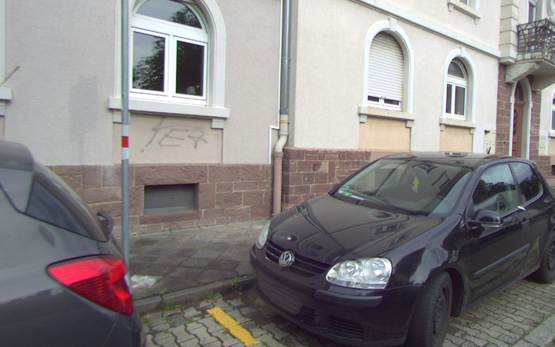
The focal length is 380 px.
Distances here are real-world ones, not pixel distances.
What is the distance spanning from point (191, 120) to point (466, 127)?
25.7 ft

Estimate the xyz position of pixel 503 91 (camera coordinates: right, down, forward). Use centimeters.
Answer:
(702, -245, 1110)

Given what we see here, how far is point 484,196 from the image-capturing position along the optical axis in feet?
12.7

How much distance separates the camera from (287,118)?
6579 millimetres

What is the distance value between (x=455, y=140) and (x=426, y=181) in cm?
604

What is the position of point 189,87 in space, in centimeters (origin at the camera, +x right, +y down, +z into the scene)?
(-136, -130, 592)

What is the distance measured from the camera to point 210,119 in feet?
19.4

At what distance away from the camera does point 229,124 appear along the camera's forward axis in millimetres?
6084

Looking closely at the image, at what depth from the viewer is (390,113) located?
786 centimetres

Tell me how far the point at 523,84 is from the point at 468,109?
3966 mm

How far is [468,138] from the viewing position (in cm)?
1016

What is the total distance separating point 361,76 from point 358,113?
0.73m

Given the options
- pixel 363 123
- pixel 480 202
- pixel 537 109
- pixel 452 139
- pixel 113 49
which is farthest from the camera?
pixel 537 109

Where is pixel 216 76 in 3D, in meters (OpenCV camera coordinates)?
(-0.94, -1.44, 5.84)

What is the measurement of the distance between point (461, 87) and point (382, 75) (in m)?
3.91

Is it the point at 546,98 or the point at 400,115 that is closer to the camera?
the point at 400,115

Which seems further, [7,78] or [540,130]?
[540,130]

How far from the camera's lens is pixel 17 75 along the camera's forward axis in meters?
4.48

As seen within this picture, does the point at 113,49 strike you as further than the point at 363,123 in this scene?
No

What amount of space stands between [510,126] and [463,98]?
246cm

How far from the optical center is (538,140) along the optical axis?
42.6 feet

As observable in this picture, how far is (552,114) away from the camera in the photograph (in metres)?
13.7

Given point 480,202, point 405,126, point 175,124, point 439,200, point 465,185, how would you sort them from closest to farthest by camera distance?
1. point 465,185
2. point 480,202
3. point 439,200
4. point 175,124
5. point 405,126
